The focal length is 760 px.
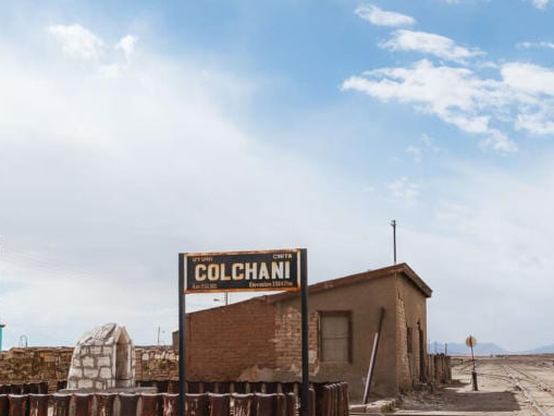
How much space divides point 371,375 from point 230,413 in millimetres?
11316

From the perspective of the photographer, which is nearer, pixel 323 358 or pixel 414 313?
pixel 323 358

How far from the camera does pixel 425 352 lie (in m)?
31.6

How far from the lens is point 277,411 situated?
1032 cm

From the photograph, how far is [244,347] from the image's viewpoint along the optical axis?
76.5ft

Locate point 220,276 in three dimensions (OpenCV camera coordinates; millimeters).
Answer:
(-749, 926, 10345)

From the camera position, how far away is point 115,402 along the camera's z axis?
39.4 ft

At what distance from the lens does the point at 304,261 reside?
9920 millimetres

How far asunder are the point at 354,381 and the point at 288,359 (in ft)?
6.78

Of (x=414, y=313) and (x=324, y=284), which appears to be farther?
(x=414, y=313)

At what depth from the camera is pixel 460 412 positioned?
19082mm

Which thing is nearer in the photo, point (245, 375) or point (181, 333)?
point (181, 333)

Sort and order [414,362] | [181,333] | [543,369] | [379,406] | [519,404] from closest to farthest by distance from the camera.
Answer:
[181,333] < [379,406] < [519,404] < [414,362] < [543,369]

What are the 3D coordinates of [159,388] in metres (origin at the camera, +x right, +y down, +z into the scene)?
(-2.48, 3.84, 16.33)

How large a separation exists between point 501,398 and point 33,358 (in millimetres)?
16076

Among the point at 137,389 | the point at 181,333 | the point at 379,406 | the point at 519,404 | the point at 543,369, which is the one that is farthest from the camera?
the point at 543,369

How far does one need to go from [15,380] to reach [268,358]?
29.4 ft

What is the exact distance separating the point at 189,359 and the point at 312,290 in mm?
4561

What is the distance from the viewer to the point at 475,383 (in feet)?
95.4

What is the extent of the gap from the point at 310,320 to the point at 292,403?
12.5 metres

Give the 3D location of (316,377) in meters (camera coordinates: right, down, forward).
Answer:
(1.20, 5.15, 22.94)

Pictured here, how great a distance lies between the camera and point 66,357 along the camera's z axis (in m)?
26.8

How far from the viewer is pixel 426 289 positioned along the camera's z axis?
3195 cm
